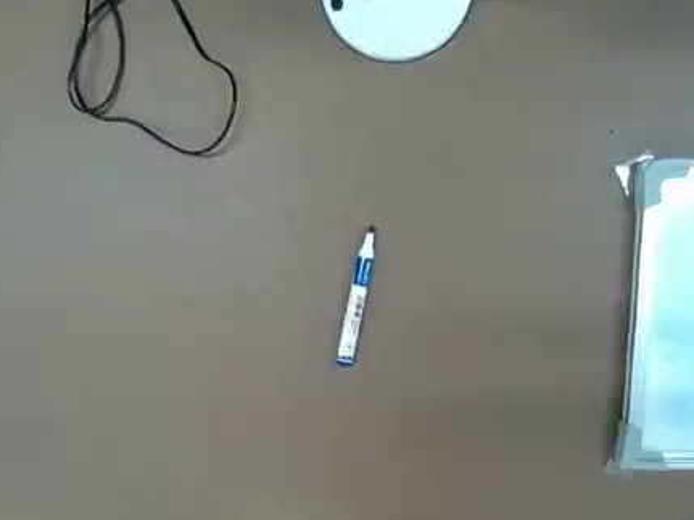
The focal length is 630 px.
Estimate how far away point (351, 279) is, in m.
0.61
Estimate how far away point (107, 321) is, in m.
0.63
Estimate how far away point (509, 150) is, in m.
0.58
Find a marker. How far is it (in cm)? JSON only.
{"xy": [364, 260], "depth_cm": 59.6}
